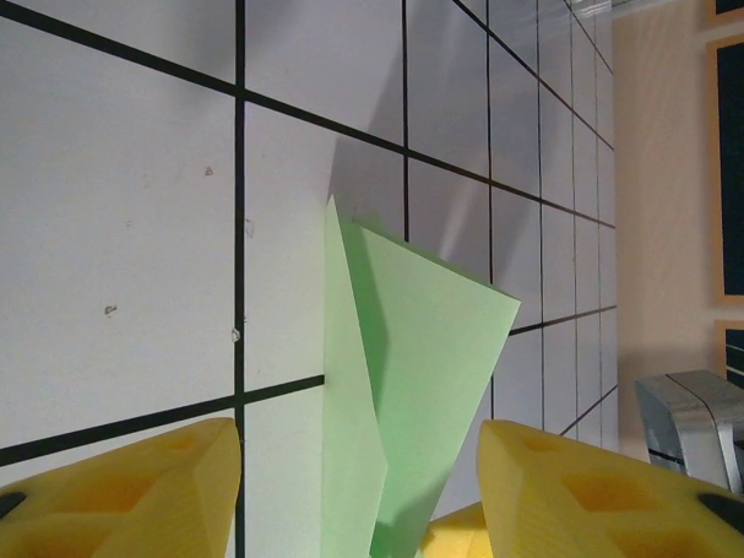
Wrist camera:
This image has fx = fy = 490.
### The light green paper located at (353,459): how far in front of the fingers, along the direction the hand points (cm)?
4.9 cm

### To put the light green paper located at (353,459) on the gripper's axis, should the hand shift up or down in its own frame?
down

